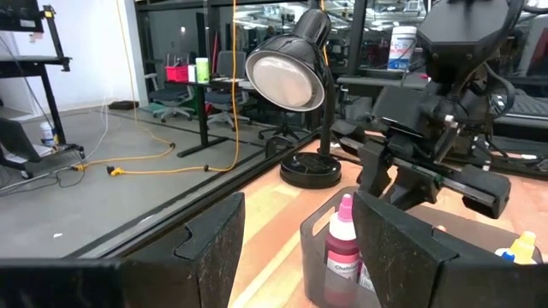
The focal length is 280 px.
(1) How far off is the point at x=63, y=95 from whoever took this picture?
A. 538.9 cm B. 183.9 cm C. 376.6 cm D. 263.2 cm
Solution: C.
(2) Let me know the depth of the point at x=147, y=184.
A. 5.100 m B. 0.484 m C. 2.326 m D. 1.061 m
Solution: C.
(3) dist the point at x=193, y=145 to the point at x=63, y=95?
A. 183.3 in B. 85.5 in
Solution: B.
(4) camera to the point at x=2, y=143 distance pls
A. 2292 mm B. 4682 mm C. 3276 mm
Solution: A.
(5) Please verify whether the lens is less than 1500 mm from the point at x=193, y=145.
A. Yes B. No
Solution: B.
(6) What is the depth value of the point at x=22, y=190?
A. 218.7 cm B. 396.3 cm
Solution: A.
